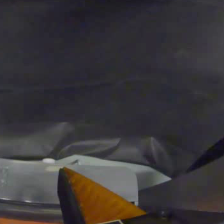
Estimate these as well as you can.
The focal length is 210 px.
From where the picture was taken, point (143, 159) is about 116 cm away.
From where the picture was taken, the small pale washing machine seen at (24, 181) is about 26 cm away.
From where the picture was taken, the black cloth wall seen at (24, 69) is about 45 cm away.
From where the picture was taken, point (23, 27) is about 33 cm away.
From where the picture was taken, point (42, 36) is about 37 cm away.
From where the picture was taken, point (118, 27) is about 40 cm away.
